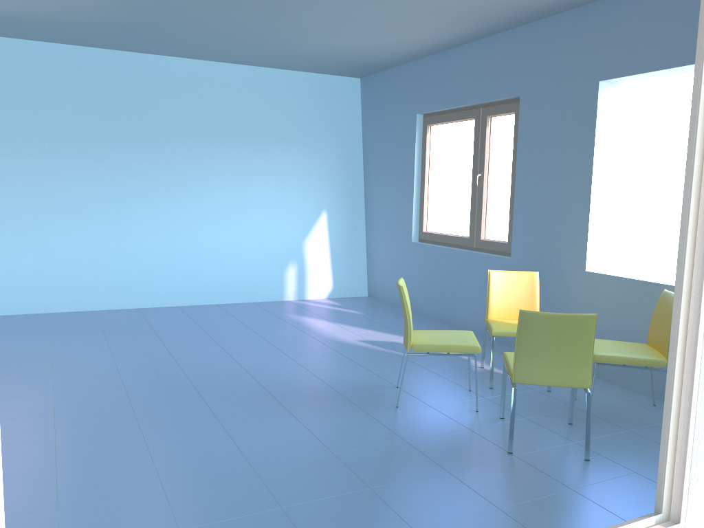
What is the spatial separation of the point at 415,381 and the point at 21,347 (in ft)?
9.62

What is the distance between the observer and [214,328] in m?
5.29

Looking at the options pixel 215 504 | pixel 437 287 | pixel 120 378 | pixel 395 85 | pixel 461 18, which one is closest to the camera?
pixel 215 504

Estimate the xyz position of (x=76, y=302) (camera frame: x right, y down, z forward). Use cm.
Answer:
(-263, 37, 583)

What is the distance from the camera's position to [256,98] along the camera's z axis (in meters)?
6.49

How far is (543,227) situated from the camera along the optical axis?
4525 millimetres

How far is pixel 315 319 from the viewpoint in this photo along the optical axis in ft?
18.9

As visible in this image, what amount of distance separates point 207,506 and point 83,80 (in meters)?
4.74

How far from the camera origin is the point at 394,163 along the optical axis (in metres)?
6.43

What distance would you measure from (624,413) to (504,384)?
770 mm

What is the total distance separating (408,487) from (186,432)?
119 cm

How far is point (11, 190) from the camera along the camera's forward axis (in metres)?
5.50

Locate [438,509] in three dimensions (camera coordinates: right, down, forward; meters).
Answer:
(0.34, 0.96, 2.38)

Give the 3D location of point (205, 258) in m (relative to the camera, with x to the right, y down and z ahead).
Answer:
(-1.50, -0.05, 6.27)

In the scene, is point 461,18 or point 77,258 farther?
point 77,258

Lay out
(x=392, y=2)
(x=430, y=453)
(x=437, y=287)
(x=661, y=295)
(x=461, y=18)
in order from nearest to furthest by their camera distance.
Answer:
(x=430, y=453), (x=661, y=295), (x=392, y=2), (x=461, y=18), (x=437, y=287)

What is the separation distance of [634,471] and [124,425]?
8.11ft

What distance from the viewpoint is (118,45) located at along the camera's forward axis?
5.65 meters

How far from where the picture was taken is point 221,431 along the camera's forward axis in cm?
308

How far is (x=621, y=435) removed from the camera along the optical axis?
316 cm

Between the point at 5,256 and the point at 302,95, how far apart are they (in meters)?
3.38

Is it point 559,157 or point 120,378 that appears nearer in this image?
point 120,378
